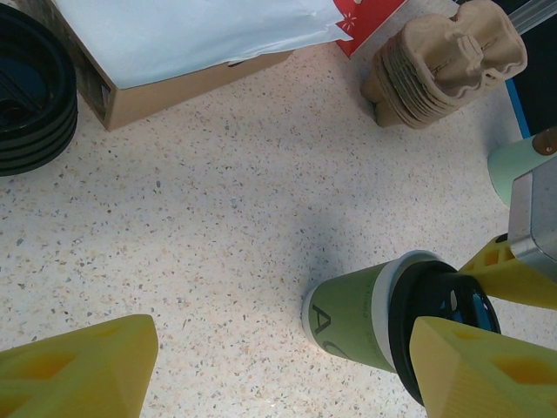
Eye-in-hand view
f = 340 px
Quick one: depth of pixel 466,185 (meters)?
Pixel 466,185 sits about 0.505 m away.
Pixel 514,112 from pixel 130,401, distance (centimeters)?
I get 82.7 cm.
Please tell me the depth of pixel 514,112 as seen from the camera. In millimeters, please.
Around 680 mm.
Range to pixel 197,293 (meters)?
Pixel 197,293 sits about 0.256 m away.
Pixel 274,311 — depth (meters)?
0.286 m from the camera.
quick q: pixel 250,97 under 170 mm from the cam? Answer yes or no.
No.
